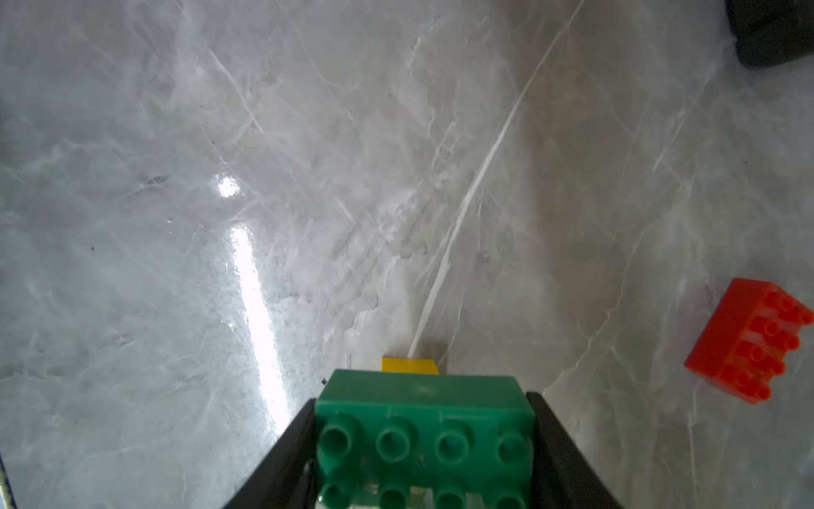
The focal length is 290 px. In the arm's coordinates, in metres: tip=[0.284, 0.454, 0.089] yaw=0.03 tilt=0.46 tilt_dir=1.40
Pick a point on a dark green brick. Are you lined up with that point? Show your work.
Dark green brick: at (422, 423)
Going straight down, the gripper lands at: (406, 416)
Offset right in the picture ~ 0.001 m
Offset up in the picture ~ 0.012 m, after correcting for the viewing angle (in raw pixels, the point is below the landing spot)
Picture right, in the arm's axes = (cos(yaw), sin(yaw)) = (cos(0.03), sin(0.03)) = (1.000, 0.030)
Picture up, in the arm's axes = (-sin(yaw), cos(yaw)) = (-0.030, 1.000)
Move = offset right * picture right + offset up * picture up = 0.001 * (1.000, 0.030) + 0.012 * (-0.030, 1.000) = (0.001, 0.012) m
New position = tip + move = (0.284, 0.454) + (0.001, 0.012) = (0.285, 0.466) m
Length of the move = sqrt(0.001**2 + 0.012**2) = 0.012 m
Lined up (within 0.02 m)? 0.012 < 0.02, so yes
